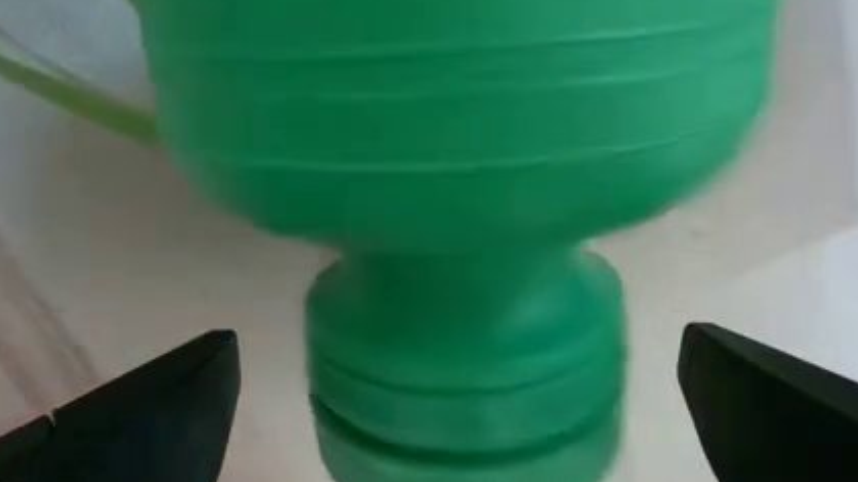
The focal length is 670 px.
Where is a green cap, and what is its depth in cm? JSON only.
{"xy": [468, 427], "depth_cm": 8.2}
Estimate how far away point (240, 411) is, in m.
0.147
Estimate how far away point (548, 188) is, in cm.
6.7
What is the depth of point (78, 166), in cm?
12.2
